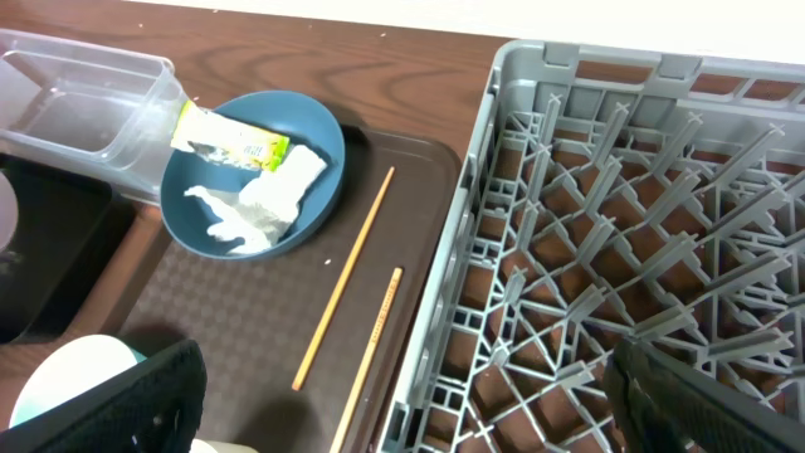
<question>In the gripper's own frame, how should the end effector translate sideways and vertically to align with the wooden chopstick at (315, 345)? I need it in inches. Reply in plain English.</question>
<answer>In the end effector's frame, pointing the fingers straight at the wooden chopstick at (315, 345) calls for a shift of 3.1 inches left and 7.3 inches down.</answer>
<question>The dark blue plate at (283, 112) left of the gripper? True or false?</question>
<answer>True.</answer>
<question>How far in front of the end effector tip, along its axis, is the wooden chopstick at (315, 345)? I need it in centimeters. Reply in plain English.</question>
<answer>Along where the gripper points, the separation between its tips and the wooden chopstick at (315, 345) is 22.2 centimeters.</answer>
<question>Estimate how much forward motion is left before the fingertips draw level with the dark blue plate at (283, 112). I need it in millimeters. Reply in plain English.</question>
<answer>Along the gripper's pointing direction, the dark blue plate at (283, 112) lies ahead of the fingertips by 400 millimeters.</answer>
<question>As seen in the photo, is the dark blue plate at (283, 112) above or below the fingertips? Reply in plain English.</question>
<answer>In the photo, the dark blue plate at (283, 112) is above the fingertips.</answer>
